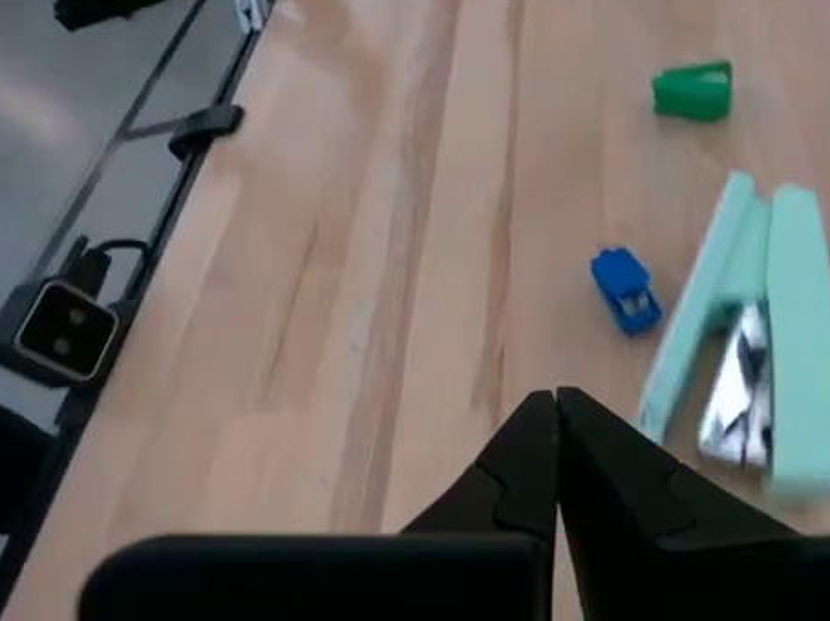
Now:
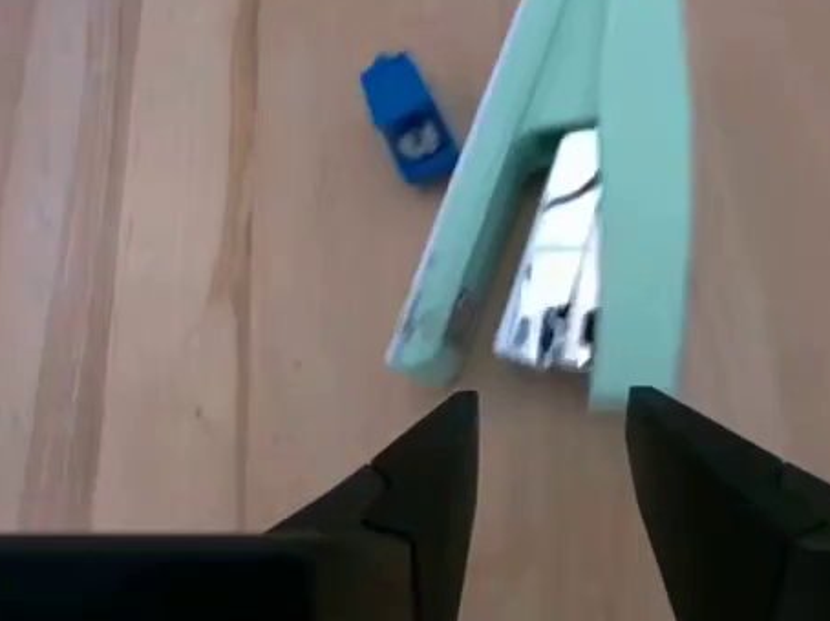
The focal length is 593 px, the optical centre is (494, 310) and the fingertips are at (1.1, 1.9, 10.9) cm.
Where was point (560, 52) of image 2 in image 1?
[739, 251]
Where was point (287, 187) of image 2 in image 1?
[532, 332]
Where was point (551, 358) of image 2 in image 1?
[738, 456]
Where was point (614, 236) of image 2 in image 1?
[782, 376]
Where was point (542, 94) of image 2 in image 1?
[727, 277]
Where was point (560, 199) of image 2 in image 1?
[739, 349]
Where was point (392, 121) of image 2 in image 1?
[617, 291]
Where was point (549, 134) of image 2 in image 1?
[730, 304]
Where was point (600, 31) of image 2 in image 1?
[766, 239]
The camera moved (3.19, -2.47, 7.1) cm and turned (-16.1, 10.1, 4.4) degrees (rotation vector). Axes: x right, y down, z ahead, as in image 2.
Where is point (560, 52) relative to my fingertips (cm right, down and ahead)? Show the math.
Same point in image 1: (739, 251)
Lens distortion: small
Without the rotation = (739, 251) rotated by (16.1, -10.1, -4.4) degrees = (625, 66)
Parallax in x = 625 − 560 = 65 px
Pixels from centre = 625 − 494 = 131 px
Depth = (focal length × move right − pixels from centre × move ahead) ÷ parallax = (593 × 3.19 − 131 × 7.1) ÷ 65 = (1891.67 − 930.1) ÷ 65 = 961.57 ÷ 65 = 14.8 cm
Right of the camera = (x − centre x) × depth ÷ focal length = (560 − 494) × 14.8 ÷ 593 = 1.6 cm
Down from the camera = (y − centre y) × depth ÷ focal length = (52 − 310) × 14.8 ÷ 593 = -6.4 cm
Offset = (right, down, depth) − fingertips = (1.6, -6.4, 14.8) − (1.1, 1.9, 10.9) = (0.5, -8.3, 3.9) cm
Between the fingers? no
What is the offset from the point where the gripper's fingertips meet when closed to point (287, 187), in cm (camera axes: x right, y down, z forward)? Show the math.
Same point in image 1: (532, 332)
Lens distortion: small
Without the rotation = (532, 332) rotated by (16.1, -10.1, -4.4) degrees = (421, 163)
Parallax in x = 421 − 287 = 134 px
Pixels from centre = 421 − 494 = -73 px
Depth = (focal length × move right − pixels from centre × move ahead) ÷ parallax = (593 × 3.19 − (-73) × 7.1) ÷ 134 = (1891.67 − (-518.3)) ÷ 134 = 2409.97 ÷ 134 = 18.0 cm
Right of the camera = (x − centre x) × depth ÷ focal length = (287 − 494) × 18.0 ÷ 593 = -6.3 cm
Down from the camera = (y − centre y) × depth ÷ focal length = (187 − 310) × 18.0 ÷ 593 = -3.7 cm
Offset = (right, down, depth) − fingertips = (-6.3, -3.7, 18.0) − (1.1, 1.9, 10.9) = (-7.4, -5.6, 7.1) cm
Between the fingers? no
